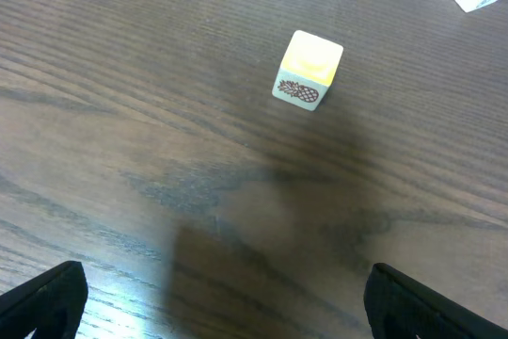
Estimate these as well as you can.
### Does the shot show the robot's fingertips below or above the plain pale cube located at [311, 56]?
Below.

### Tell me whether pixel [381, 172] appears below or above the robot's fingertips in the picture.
Above.

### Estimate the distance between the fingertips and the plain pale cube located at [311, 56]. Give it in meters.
About 0.133 m.

